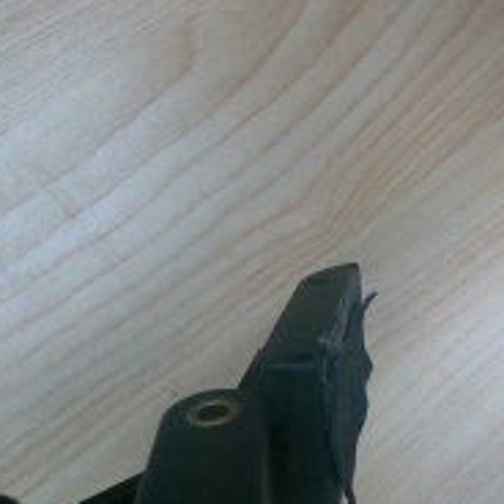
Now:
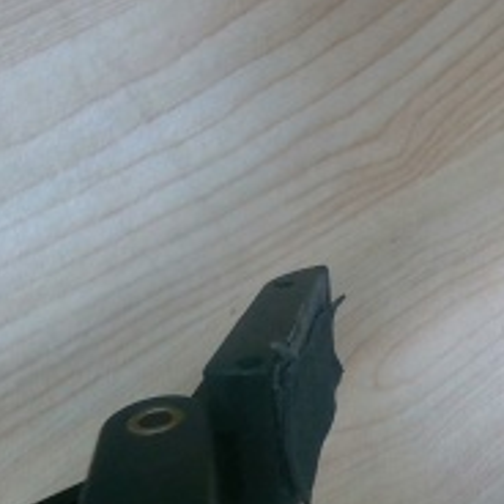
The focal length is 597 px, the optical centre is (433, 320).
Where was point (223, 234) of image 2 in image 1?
[157, 319]
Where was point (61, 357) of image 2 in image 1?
[10, 459]
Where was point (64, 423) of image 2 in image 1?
out of view
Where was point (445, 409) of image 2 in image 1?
[393, 461]
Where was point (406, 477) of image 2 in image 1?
out of view
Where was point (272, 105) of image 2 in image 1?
[192, 186]
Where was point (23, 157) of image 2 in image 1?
out of view
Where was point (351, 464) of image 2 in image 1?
out of view
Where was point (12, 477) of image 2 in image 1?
out of view
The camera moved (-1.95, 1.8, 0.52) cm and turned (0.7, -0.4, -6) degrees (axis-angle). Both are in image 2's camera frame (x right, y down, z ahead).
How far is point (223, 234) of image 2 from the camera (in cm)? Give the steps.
Match in image 1: (157, 319)
Lens distortion: small
Corrected for the turn = (157, 319) rotated by (-0.7, 0.4, 6) degrees = (163, 298)
Shift in y = 298 - 234 = 64 px
Pixels from centre = 298 - 320 = -22 px
Depth = (focal length * move down - pixels from centre * move ahead) / shift = (597 * 1.8 - (-22) * 0.52) / 64 = (1074.6 - (-11.44)) / 64 = 1086.04 / 64 = 17.0 cm
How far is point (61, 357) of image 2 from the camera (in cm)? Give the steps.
Match in image 1: (10, 459)
Lens distortion: too large to triangulate
Depth by eye ≈ 15.8 cm
